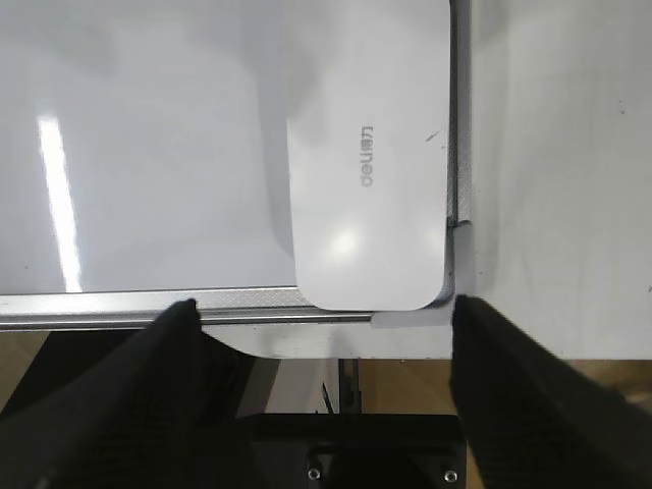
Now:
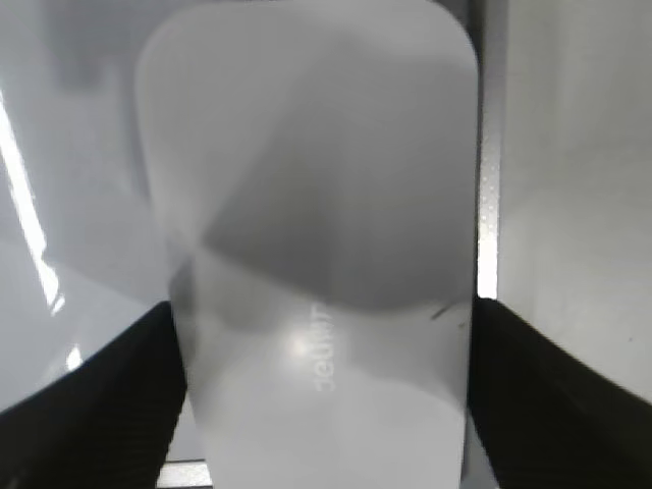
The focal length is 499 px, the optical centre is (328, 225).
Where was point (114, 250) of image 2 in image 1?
[241, 130]
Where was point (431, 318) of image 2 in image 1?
[425, 140]
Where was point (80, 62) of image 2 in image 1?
[240, 16]
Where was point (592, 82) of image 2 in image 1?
[526, 39]
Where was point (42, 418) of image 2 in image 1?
on the gripper
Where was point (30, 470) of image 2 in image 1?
on the gripper
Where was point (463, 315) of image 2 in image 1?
[443, 140]
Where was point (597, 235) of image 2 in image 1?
[536, 138]
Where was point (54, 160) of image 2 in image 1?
[216, 73]
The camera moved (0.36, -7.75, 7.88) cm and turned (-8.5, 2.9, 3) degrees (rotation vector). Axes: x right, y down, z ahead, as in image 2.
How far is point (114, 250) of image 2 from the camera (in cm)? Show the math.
In image 1: (241, 130)
Lens distortion: small
With the camera's turn undone = (241, 130) rotated by (8.5, -2.9, -3) degrees = (203, 55)
Disparity in y = 55 - 250 = -195 px
Pixels from centre = 55 - 225 = -170 px
Depth = (focal length * move down - pixels from centre * move ahead) / disparity = (499 * (-7.75) - (-170) * 7.88) / (-195) = (-3867.25 - (-1339.6)) / (-195) = -2527.65 / (-195) = 13.0 cm
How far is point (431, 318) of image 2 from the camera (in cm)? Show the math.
In image 1: (425, 140)
Lens distortion: small
With the camera's turn undone = (425, 140) rotated by (8.5, -2.9, -3) degrees = (395, 58)
Disparity in y = 58 - 318 = -260 px
Pixels from centre = 58 - 225 = -167 px
Depth = (focal length * move down - pixels from centre * move ahead) / disparity = (499 * (-7.75) - (-167) * 7.88) / (-260) = (-3867.25 - (-1315.96)) / (-260) = -2551.29 / (-260) = 9.8 cm
